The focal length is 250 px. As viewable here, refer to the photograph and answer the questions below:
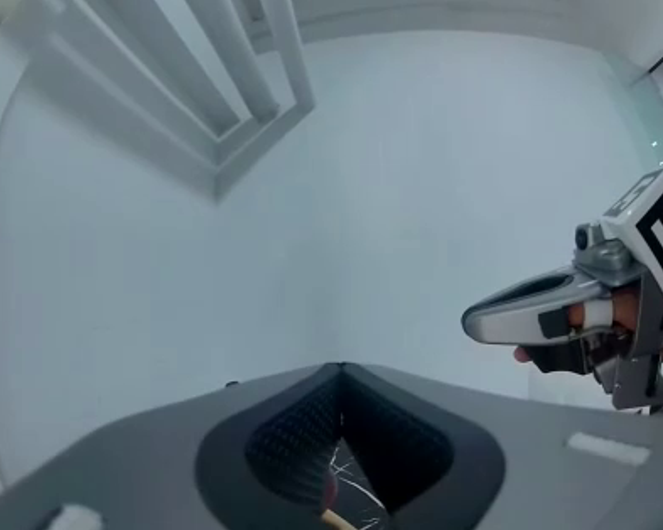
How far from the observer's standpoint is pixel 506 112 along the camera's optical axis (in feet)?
3.31

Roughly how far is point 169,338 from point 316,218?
2.424 feet

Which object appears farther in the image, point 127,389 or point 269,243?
point 269,243

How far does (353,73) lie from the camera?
115.2cm

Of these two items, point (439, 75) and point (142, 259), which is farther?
point (439, 75)

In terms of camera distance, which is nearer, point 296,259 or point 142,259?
point 142,259

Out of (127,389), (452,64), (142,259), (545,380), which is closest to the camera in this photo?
(127,389)

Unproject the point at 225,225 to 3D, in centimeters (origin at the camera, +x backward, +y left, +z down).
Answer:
(-117.2, 51.6, -18.6)

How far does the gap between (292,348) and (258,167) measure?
2.835ft

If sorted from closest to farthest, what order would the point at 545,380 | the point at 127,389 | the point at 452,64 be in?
the point at 127,389 < the point at 545,380 < the point at 452,64

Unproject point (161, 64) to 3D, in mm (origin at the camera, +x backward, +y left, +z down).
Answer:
(-722, 691, -776)

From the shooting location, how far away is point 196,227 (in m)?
1.00

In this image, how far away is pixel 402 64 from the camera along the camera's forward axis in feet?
3.66

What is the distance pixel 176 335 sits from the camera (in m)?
0.80

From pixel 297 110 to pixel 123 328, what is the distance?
1.21 metres

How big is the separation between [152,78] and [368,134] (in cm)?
95.7

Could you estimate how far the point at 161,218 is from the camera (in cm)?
78.9

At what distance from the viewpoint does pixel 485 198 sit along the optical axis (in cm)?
100.0

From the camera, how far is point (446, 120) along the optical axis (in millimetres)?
1052

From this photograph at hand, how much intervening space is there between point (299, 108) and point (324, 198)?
1.713 ft

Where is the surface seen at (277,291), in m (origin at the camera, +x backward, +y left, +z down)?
(-1.107, 0.237, 0.117)

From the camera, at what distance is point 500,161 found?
999mm

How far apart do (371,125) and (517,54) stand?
3.665ft
